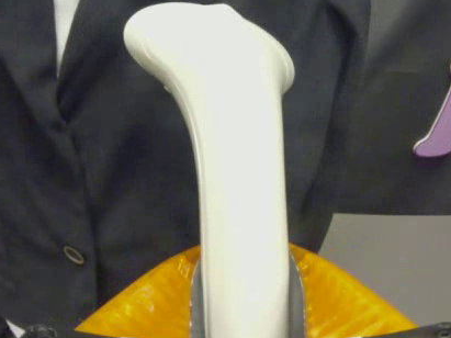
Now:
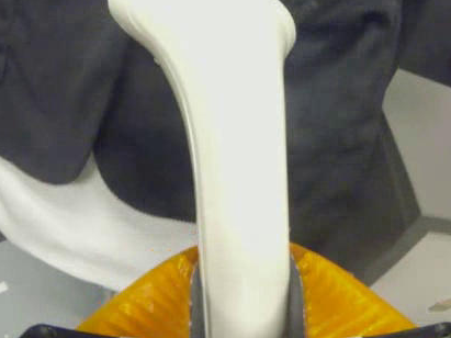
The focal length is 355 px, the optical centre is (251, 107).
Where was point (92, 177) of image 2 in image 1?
out of view
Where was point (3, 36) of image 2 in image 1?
[7, 273]
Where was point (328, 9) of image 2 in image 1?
hidden
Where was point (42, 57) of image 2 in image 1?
[41, 291]
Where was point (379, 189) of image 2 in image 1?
out of view
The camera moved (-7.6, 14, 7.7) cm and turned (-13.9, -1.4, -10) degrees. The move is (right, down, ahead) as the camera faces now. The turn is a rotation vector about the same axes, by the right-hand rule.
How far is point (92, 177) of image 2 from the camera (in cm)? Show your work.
In image 1: out of view, so can't triangulate
Depth by eye ≈ 26.0 cm
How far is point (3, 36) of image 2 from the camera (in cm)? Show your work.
In image 1: (7, 273)
Lens distortion: too large to triangulate
Depth by eye ≈ 21.0 cm
